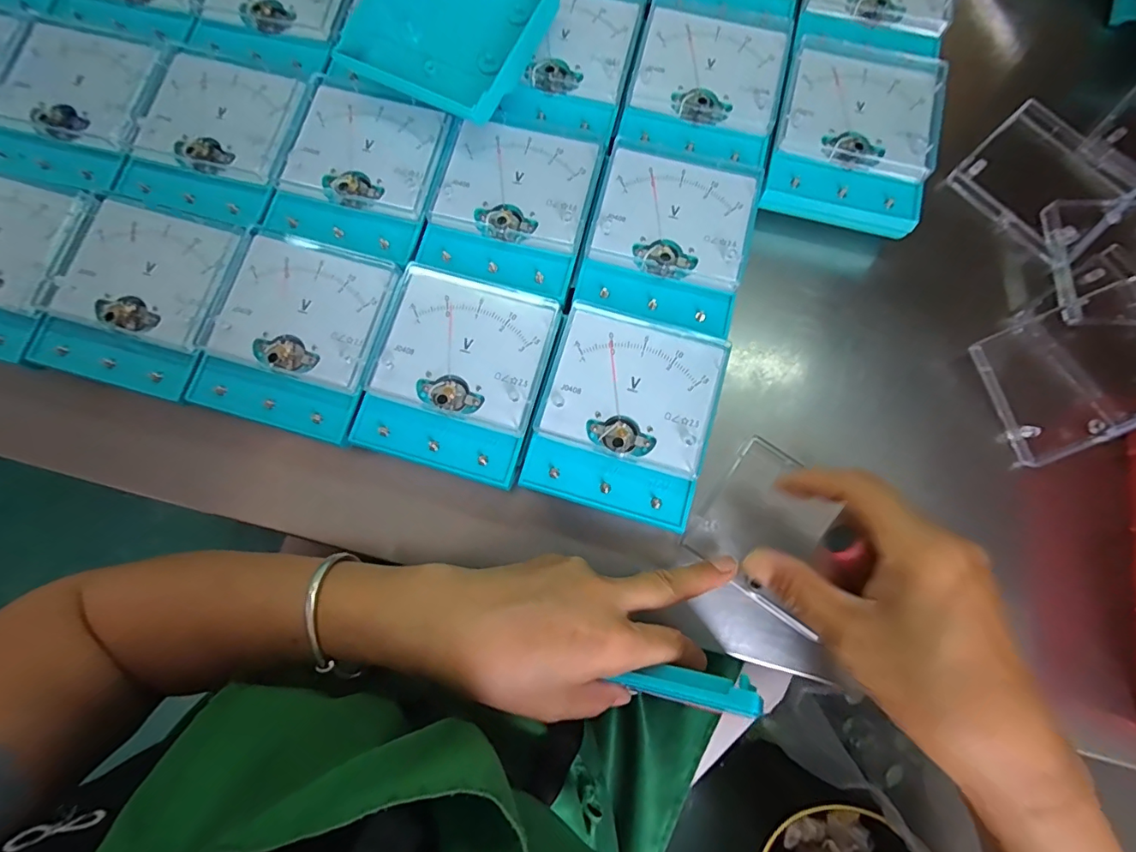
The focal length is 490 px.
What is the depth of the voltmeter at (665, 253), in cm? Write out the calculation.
Opposite edges: (687, 159), (649, 320)
Real size ≈ 10.9 cm
Size in the image = √((687 − 649)² + (320 − 159)²) = 165 px
Depth = focal length × real size / size in the image = 490 × 10.9 / 165 = 32.4 cm
